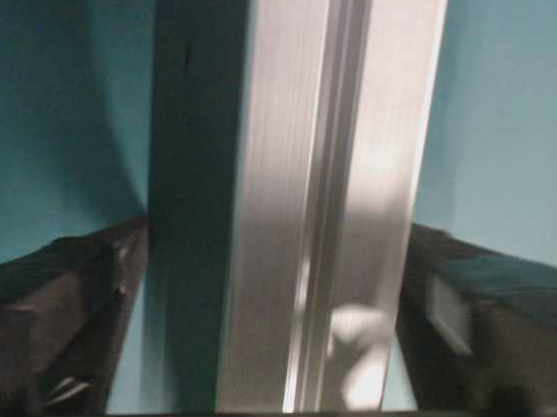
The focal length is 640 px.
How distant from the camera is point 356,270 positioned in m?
0.109

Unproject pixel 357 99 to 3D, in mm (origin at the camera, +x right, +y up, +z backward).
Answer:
(12, 17, -101)

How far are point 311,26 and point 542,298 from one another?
0.170 ft

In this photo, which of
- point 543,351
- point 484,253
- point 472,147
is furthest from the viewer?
point 472,147

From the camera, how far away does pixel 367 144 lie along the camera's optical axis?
10.3cm

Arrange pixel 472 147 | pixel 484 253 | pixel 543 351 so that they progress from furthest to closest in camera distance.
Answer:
pixel 472 147
pixel 484 253
pixel 543 351

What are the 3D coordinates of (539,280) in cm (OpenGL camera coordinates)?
(4.0, -1.1, -10.0)

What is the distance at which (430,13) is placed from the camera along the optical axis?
9.0 centimetres

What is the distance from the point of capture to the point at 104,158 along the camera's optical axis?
13.9cm

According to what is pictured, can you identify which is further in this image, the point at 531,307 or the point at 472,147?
the point at 472,147

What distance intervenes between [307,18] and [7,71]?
0.072 m

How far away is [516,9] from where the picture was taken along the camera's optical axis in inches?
5.68

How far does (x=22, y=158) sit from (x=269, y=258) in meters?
0.066

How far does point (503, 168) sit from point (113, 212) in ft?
0.301

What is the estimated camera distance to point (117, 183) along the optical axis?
141 mm

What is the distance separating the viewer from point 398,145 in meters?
0.092

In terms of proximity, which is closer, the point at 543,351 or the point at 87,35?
the point at 543,351

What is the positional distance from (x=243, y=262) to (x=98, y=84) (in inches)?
2.26

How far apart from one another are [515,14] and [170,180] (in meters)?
0.086

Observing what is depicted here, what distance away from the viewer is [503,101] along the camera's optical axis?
0.491ft

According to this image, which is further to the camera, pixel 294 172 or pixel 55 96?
pixel 55 96

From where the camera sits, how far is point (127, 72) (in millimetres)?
135

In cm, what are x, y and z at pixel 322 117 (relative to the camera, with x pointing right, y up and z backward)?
(0.7, 1.5, -10.4)
